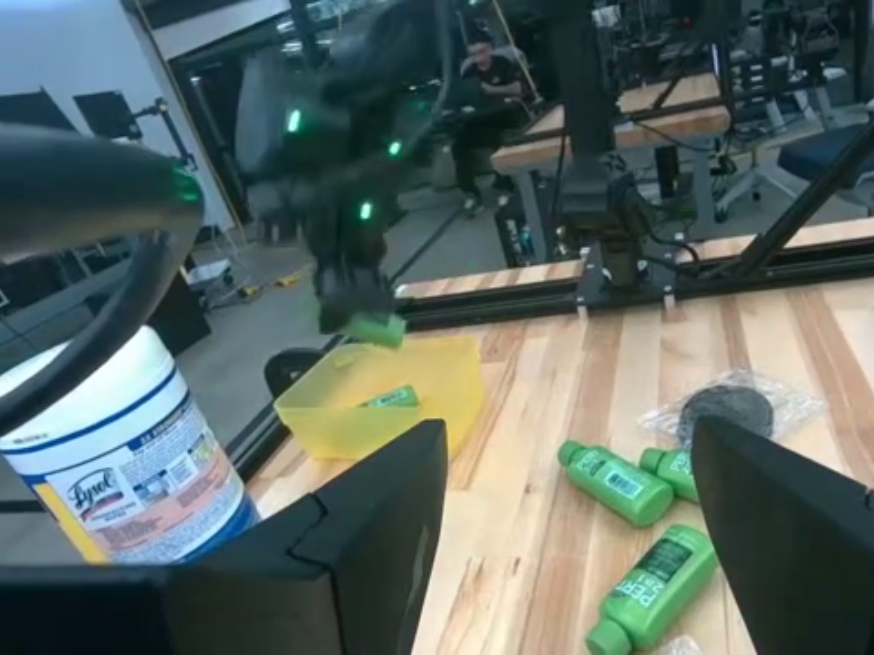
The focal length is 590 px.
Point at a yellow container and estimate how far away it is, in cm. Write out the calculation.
Location: (343, 430)
Endpoints: (275, 400), (481, 396)
Size in the image = sqrt((481 - 275)^2 + (400 - 396)^2) = 206 px
Physical size: about 20.4 cm
Depth = focal length * physical size / size in the image = 590 * 20.4 / 206 = 58.4 cm
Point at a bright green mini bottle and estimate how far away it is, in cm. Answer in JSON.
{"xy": [667, 463], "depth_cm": 43.9}
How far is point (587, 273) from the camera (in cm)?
80.6
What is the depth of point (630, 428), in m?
0.530
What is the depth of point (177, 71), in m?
4.673
